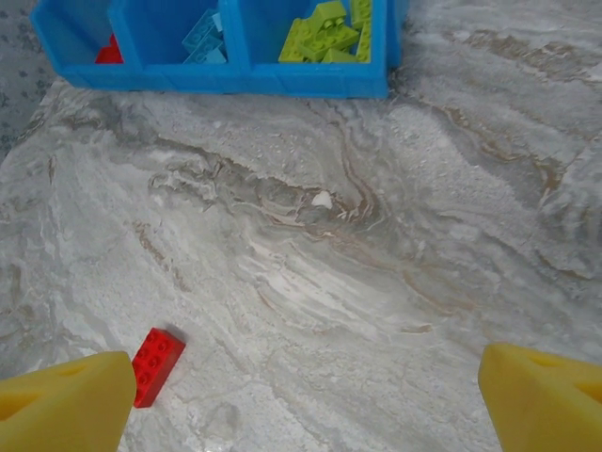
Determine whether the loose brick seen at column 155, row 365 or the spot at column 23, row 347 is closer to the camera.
the loose brick seen at column 155, row 365
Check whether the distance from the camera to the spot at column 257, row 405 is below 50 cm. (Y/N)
Y
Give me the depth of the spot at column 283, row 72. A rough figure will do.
37 cm
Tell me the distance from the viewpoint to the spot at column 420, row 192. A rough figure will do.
34 cm
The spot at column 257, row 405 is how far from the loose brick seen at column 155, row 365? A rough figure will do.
10 cm
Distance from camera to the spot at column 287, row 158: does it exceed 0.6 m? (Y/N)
N
